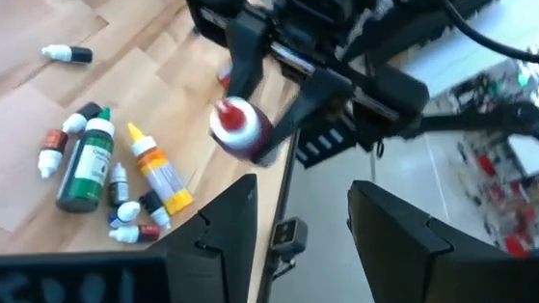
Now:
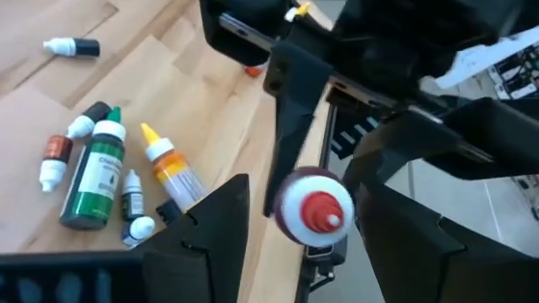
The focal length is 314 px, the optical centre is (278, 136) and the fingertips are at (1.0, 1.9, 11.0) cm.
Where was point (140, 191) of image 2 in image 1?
[126, 181]
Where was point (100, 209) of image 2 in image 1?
[93, 193]
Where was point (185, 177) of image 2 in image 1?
[167, 171]
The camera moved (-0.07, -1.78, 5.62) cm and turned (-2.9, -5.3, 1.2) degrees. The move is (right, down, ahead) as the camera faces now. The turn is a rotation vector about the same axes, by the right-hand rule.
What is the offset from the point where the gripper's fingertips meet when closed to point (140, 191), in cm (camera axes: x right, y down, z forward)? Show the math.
Same point in image 1: (126, 181)
Lens distortion: small
Corrected for the turn = (126, 181) rotated by (2.9, 5.3, -1.2) degrees = (162, 166)
Disparity in y = 166 - 191 = -25 px
Pixels from centre = 166 - 136 = 30 px
Depth = (focal length * move down - pixels from centre * move ahead) / disparity = (314 * (-1.78) - 30 * 5.62) / (-25) = (-558.92 - 168.6) / (-25) = -727.52 / (-25) = 29.1 cm
Right of the camera ~ -12.9 cm
Down from the camera ~ 5.2 cm
From the fingertips = (right, down, depth) - fingertips = (-12.9, 5.2, 29.1) - (1.0, 1.9, 11.0) = (-13.9, 3.3, 18.1) cm
Between the fingers? no
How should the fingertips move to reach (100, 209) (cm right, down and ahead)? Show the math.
Same point in image 1: (93, 193)
Lens distortion: small
Corrected for the turn = (93, 193) rotated by (2.9, 5.3, -1.2) degrees = (132, 178)
Disparity in x = 132 - 100 = 32 px
Pixels from centre = 132 - 278 = -146 px
Depth = (focal length * move right - pixels from centre * move ahead) / disparity = (314 * (-0.07) - (-146) * 5.62) / 32 = (-21.98 - (-820.52)) / 32 = 798.54 / 32 = 25.0 cm
Right of the camera ~ -14.3 cm
Down from the camera ~ 5.9 cm
From the fingertips = (right, down, depth) - fingertips = (-14.3, 5.9, 25.0) - (1.0, 1.9, 11.0) = (-15.3, 4.0, 14.0) cm
Between the fingers? no
